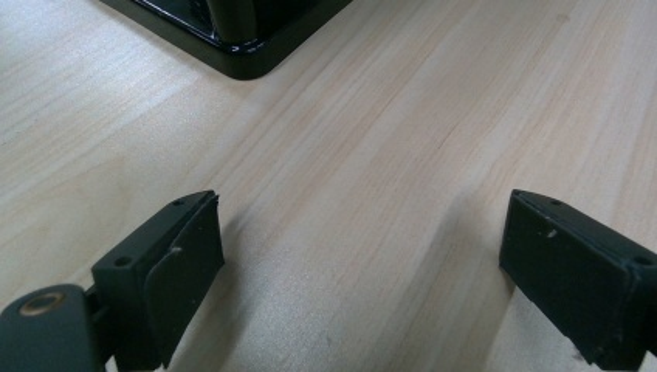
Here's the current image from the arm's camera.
1. Depth reading at the point at (284, 227), in millimeters? Tell me briefly.
The distance between the lens and the point at (284, 227) is 106mm.
2. How far into the scene is the point at (399, 265), counting from the camera, in millimeters? Tell me briefly.
In camera coordinates, the point at (399, 265) has a depth of 101mm.
3. What's the z-distance of the point at (213, 171) from the camera, in millimeters? Tell me briefly.
The point at (213, 171) sits 115mm from the camera.
4. what is distance between the point at (422, 326) and the point at (399, 265)
I need it in millimeters. Tell me briefly.
The direct distance between the point at (422, 326) and the point at (399, 265) works out to 18mm.
5. For this image, determine the depth of the point at (363, 303). I need it in millimeters. Tell me briefly.
The camera is separated from the point at (363, 303) by 96mm.
6. So how far away from us is the point at (422, 326) in this picture, in millimeters? Tell me briefly.
In this image, the depth of the point at (422, 326) is roughly 93mm.
